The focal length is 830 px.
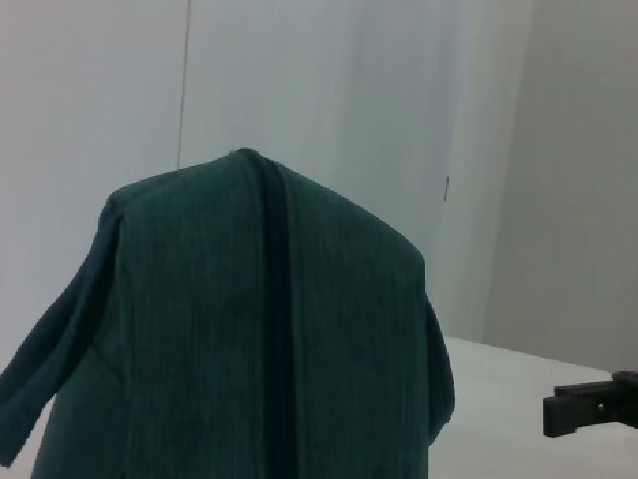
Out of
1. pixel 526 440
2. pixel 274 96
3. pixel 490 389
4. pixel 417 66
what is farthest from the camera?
pixel 417 66

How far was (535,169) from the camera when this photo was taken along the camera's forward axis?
60.56 inches

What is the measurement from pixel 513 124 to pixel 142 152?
3.220 feet

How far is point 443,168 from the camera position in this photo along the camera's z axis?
127.7 cm

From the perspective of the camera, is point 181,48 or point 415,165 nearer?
point 181,48

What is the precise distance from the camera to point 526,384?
73.4 cm

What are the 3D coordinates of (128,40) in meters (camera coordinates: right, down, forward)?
(-0.152, -0.159, 0.665)

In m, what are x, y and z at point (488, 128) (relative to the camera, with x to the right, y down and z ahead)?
(0.288, -0.188, 1.424)

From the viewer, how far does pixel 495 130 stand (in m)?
1.45

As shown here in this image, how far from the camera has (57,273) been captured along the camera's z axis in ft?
2.10

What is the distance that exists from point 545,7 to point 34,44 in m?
1.14

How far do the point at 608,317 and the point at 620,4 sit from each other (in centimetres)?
54.8

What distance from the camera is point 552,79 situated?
151.9 centimetres

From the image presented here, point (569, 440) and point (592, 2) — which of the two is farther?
point (592, 2)

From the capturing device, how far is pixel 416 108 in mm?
1158

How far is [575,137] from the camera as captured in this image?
1.51 m

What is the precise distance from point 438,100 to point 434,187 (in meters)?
0.13

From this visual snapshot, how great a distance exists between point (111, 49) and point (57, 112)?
0.07m

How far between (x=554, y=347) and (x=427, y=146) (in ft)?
1.79

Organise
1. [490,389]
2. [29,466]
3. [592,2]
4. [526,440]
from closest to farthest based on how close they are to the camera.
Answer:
[29,466], [526,440], [490,389], [592,2]

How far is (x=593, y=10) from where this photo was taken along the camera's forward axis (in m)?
1.49

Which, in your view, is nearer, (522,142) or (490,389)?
(490,389)

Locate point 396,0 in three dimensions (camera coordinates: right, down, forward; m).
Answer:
(0.096, -0.299, 1.051)
